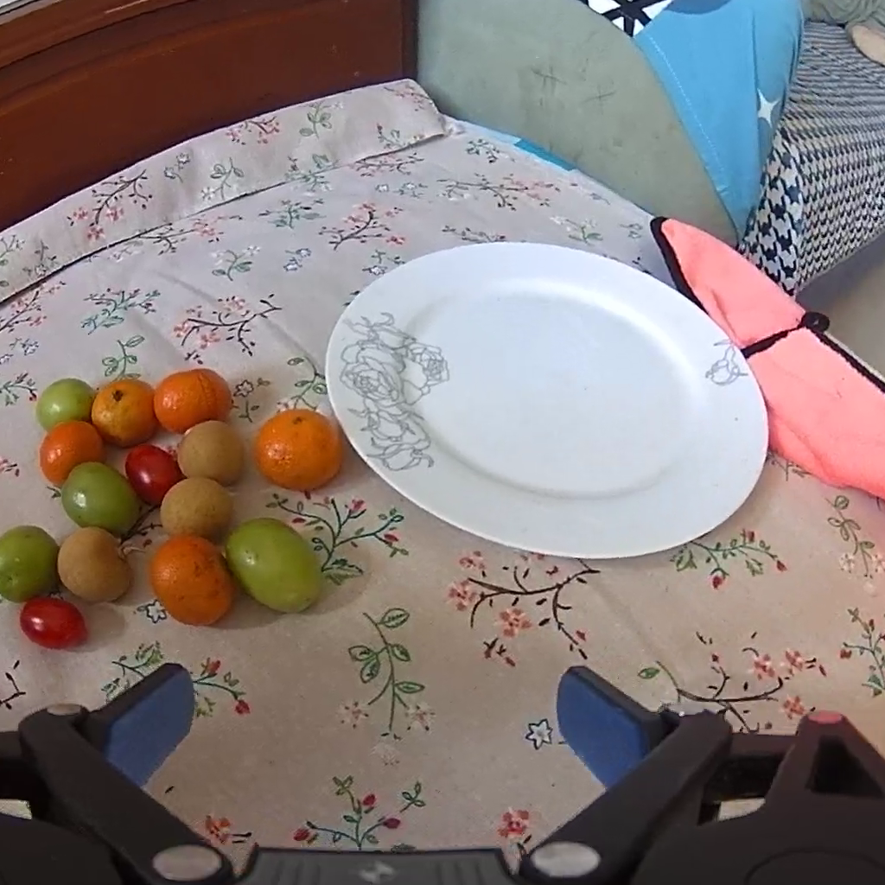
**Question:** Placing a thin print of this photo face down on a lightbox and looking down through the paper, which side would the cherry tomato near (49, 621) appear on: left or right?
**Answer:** right

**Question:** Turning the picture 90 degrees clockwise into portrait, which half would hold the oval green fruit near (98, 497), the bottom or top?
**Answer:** top

